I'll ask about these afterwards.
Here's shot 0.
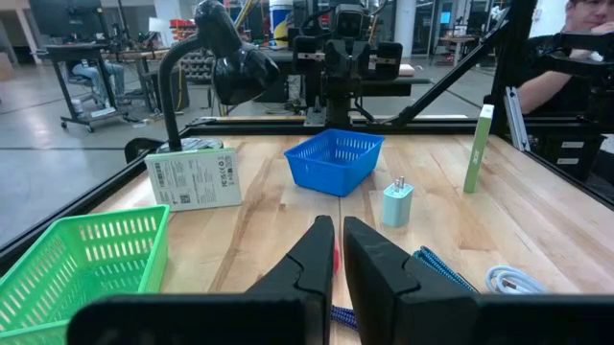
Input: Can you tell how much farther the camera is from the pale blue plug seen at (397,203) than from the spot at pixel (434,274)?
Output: About 31.9 centimeters further away.
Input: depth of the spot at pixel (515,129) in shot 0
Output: Approximately 65.7 centimeters.
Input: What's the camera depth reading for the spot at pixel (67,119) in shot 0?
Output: 304.7 centimeters, roughly.
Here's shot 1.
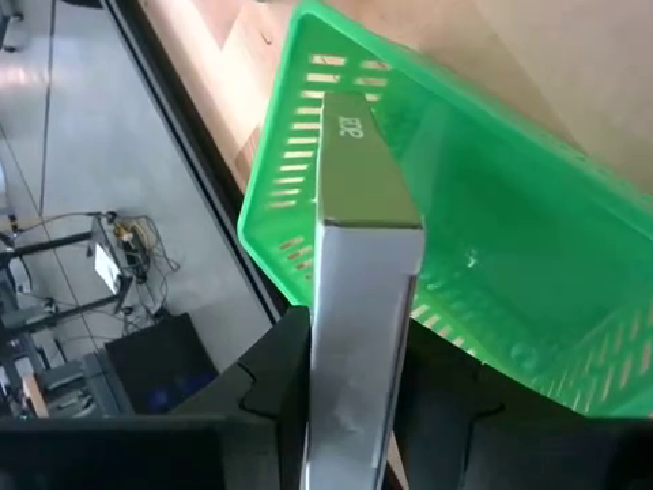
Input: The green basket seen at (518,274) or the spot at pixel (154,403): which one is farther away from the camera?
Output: My answer is the spot at pixel (154,403).
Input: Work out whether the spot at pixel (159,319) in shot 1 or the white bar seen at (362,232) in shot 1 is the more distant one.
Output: The spot at pixel (159,319) in shot 1 lies farther out.
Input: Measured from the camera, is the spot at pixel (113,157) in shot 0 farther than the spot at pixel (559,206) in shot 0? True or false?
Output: true
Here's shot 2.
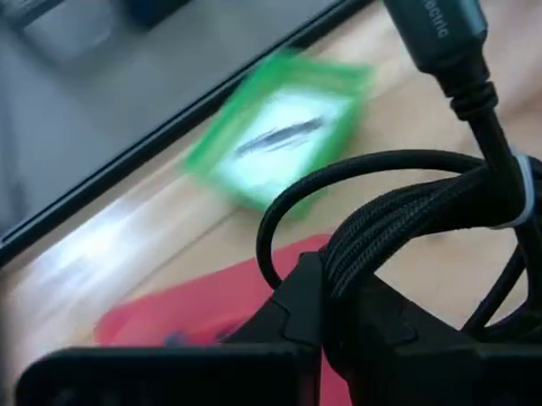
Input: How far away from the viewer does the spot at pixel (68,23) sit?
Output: Approximately 212.1 centimeters.
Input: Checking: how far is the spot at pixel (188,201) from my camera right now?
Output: About 37.6 centimeters.
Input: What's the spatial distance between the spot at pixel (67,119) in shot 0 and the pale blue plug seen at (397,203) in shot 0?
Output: Around 370.6 centimeters.
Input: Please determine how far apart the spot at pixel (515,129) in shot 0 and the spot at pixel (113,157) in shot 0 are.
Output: That's roughly 256.7 centimeters.
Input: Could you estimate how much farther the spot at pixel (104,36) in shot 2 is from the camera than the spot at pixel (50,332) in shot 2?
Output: It's 160.5 centimeters deeper.
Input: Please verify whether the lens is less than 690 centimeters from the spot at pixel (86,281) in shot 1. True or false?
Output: true
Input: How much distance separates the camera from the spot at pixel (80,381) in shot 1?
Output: Around 233.6 centimeters.
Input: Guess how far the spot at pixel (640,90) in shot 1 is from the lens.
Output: About 13.4 centimeters from the camera.
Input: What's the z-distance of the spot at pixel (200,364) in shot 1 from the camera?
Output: The depth is 233.8 centimeters.
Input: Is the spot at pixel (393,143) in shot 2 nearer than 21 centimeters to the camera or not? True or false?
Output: false
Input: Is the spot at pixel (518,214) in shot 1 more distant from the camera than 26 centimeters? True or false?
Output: false
